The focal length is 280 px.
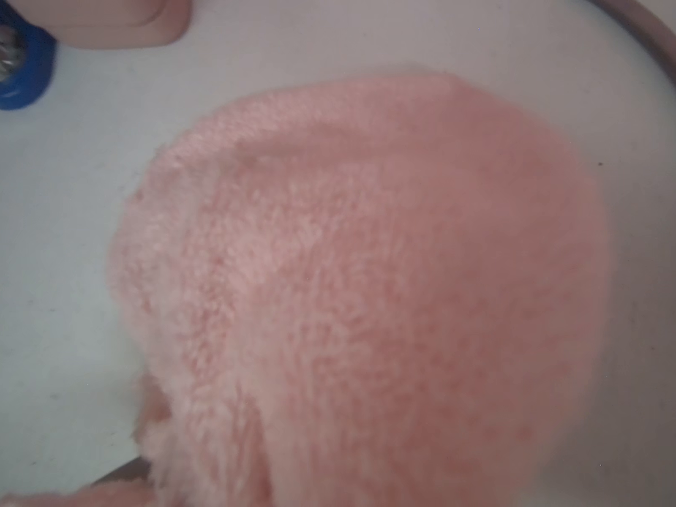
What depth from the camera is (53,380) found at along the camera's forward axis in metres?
0.118

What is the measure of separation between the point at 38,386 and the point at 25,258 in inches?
2.10

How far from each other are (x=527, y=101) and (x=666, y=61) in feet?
0.219

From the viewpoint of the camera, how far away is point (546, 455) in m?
0.112

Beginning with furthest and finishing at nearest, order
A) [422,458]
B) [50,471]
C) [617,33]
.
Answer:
[617,33] → [50,471] → [422,458]

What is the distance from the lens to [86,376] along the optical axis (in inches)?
4.66

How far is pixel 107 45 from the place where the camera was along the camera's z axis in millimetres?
137

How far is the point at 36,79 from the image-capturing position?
0.135m

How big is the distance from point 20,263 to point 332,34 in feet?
0.577

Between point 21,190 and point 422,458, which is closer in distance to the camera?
point 422,458

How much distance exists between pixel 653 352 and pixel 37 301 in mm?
262

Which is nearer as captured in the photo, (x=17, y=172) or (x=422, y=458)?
(x=422, y=458)

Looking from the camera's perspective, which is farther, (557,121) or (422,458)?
(557,121)

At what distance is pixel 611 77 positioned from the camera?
0.439ft

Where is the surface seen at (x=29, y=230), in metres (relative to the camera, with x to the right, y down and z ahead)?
(-0.142, -0.010, 0.128)

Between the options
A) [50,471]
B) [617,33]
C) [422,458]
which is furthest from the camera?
[617,33]

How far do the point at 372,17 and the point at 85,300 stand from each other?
7.15 inches

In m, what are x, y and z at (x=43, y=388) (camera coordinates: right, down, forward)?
(-0.125, 0.054, 0.118)

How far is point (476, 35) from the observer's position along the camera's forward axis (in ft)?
0.453

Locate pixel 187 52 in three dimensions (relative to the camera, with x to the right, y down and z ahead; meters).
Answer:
(-0.074, -0.093, 0.139)

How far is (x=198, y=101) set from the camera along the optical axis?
13.5 centimetres

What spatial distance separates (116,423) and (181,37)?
16.9cm

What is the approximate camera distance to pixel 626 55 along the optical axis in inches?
5.33
